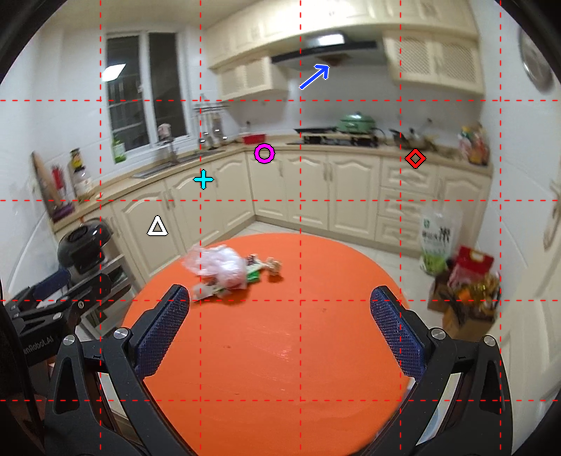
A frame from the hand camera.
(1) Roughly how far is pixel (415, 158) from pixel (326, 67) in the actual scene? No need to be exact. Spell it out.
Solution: Four feet.
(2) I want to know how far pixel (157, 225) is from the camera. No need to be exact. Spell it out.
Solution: Five feet.
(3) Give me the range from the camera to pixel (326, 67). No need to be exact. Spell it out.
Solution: Five feet.
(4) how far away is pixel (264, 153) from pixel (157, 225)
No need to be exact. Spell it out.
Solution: Four feet.
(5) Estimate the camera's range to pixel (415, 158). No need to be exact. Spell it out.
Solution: Four feet.
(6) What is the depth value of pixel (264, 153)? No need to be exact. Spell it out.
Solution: Six feet.
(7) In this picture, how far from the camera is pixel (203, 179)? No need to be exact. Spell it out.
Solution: Five feet.
